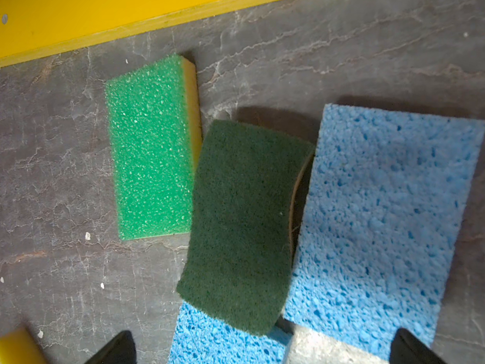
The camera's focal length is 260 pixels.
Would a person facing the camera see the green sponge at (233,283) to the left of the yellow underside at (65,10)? Yes.
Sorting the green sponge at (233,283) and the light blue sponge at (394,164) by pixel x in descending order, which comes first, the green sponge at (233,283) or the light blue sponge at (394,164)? The light blue sponge.
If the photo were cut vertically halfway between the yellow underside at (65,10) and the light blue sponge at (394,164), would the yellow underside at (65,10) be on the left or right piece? Left.
